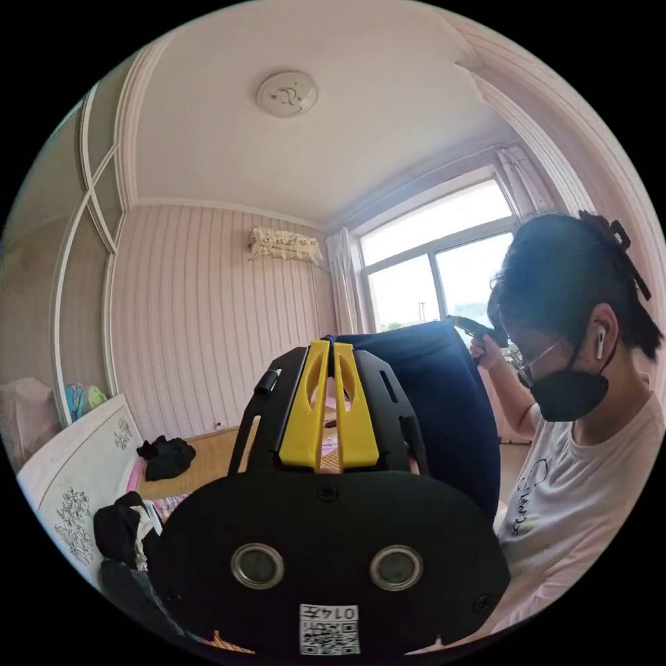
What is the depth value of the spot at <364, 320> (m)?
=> The camera is 2.783 meters from the spot at <364, 320>.
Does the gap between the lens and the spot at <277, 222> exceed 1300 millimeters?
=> yes
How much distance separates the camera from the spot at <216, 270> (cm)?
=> Looks like 173.7 centimeters.
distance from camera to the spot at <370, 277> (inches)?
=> That's 110.4 inches.
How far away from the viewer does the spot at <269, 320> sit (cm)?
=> Somewhere near 214.8 centimeters.
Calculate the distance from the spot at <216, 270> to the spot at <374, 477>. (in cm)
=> Best guess: 224.2 centimeters.
